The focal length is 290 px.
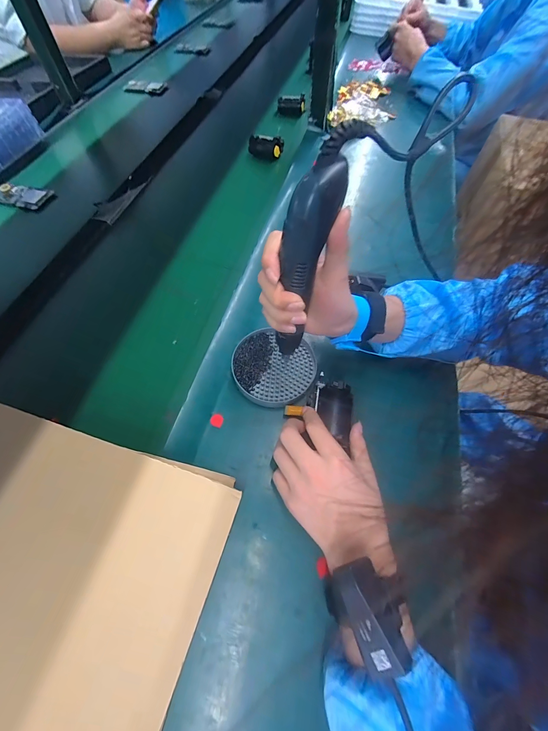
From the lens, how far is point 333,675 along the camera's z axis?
0.25m

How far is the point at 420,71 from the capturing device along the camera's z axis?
2.565ft

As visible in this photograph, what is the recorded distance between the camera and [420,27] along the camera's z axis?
35.13 inches

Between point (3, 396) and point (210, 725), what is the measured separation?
1.530 ft

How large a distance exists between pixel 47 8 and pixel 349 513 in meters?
1.75

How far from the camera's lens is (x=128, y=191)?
2.035 feet

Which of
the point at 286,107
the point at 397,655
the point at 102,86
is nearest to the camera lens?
the point at 397,655

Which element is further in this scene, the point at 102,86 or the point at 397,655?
the point at 102,86

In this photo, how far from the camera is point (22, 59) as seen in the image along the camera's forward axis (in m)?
0.98

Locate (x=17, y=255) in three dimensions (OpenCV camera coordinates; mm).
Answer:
(-570, -244, 655)

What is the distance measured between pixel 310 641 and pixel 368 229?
61.2 centimetres

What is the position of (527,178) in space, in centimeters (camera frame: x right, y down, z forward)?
(58.5, -43.1, 67.7)

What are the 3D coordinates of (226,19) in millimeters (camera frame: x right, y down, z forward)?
(-249, -1823, 1552)

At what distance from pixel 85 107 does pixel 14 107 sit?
251 millimetres

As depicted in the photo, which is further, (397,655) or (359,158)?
(359,158)

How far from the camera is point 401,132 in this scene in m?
0.76

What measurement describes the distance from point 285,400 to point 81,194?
3.154ft

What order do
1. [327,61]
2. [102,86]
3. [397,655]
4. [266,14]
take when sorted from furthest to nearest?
[266,14]
[102,86]
[327,61]
[397,655]

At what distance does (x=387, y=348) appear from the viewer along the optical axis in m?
0.39

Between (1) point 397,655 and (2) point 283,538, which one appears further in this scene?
(2) point 283,538

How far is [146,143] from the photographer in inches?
37.46

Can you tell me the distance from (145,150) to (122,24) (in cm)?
47.0

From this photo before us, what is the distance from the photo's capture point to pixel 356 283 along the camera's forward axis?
359mm
